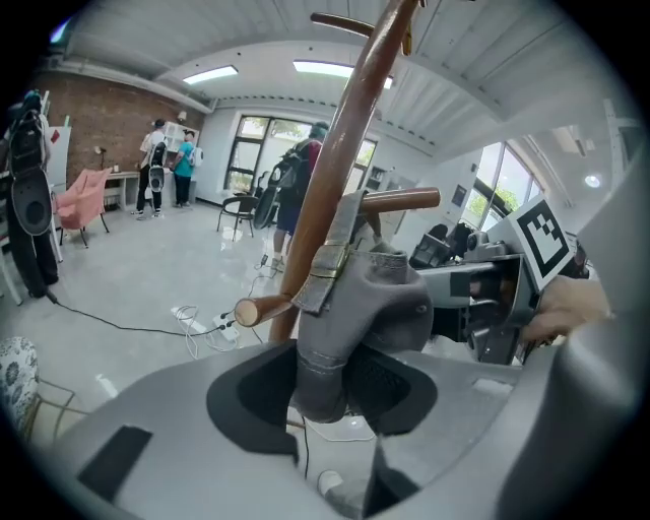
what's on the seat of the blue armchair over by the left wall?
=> the armchair on the left is actually pink, not blue, and i can't make out anything on its seat.
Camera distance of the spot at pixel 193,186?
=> 2.8 m
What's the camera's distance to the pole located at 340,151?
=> 0.1 m
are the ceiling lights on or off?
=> they're on, glowing bright white.
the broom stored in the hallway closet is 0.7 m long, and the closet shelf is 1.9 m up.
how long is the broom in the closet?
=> 0.7 m
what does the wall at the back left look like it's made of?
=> it looks like it's made of brick.
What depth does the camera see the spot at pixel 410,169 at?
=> 2.6 m
